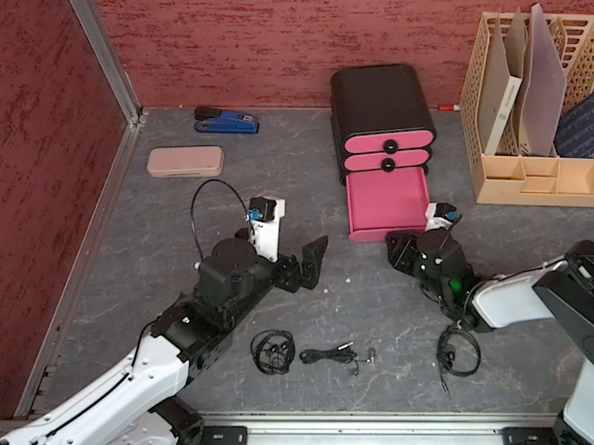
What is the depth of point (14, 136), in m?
0.824
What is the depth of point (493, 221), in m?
1.047
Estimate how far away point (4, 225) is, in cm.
80.0
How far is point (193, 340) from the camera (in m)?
0.578
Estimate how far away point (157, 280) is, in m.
0.945
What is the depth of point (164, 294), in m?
0.921
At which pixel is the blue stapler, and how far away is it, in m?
(214, 120), 1.195 m
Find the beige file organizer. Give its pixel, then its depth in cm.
(542, 96), 104.0 cm
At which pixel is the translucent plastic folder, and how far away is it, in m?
(543, 93), 1.049 m
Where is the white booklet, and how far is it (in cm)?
(513, 86), 88.0 cm
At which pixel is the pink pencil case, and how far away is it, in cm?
(162, 161), 110.4 cm
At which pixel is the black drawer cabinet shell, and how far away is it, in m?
(383, 98), 1.048 m
